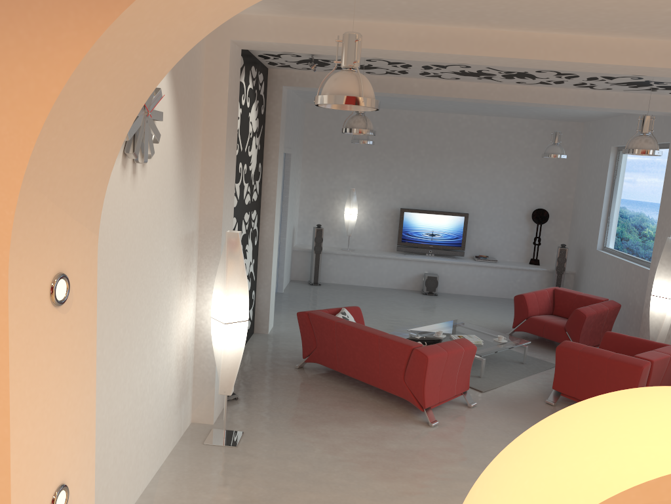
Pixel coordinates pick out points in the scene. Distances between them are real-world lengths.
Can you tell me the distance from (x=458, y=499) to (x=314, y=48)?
3.71 metres

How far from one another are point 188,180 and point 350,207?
7134 mm

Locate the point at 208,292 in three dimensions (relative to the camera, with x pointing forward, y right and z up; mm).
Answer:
(5014, -1100, -348)

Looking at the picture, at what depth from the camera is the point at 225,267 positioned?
462cm

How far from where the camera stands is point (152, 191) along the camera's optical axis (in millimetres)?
3812

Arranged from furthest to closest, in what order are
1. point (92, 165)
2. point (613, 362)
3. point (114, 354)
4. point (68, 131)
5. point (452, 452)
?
1. point (613, 362)
2. point (452, 452)
3. point (114, 354)
4. point (92, 165)
5. point (68, 131)

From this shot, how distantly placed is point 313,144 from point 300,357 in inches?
229

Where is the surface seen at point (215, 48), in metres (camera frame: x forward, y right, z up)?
(4.70, -0.97, 1.65)

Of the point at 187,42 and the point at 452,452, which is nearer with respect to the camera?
the point at 187,42

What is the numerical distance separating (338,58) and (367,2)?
234 centimetres

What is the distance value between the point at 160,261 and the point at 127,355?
2.40 ft

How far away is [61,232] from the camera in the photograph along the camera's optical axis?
175 centimetres

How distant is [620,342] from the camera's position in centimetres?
659

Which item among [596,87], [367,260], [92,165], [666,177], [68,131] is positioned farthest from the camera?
[367,260]

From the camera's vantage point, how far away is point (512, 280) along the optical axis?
1135 cm

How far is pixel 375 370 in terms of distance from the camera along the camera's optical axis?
5866mm

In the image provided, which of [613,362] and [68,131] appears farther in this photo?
[613,362]

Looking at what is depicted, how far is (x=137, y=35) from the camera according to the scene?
1543 millimetres

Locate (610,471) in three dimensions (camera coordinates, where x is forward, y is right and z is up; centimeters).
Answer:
(159, 75, -60)

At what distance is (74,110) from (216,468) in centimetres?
358

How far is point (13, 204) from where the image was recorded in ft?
4.86

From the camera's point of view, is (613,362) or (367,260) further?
(367,260)

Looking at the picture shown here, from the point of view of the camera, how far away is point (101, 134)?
5.80 feet
